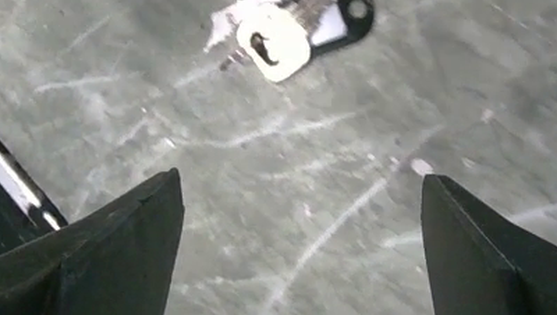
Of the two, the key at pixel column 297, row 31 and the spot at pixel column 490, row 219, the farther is the key at pixel column 297, row 31.
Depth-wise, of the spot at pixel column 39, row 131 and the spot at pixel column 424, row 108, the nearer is the spot at pixel column 424, row 108.
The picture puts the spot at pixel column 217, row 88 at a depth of 0.23 meters.
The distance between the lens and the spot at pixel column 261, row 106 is 0.22 meters.
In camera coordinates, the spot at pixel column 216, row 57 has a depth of 0.22 meters.
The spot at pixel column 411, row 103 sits 0.20 meters from the camera.
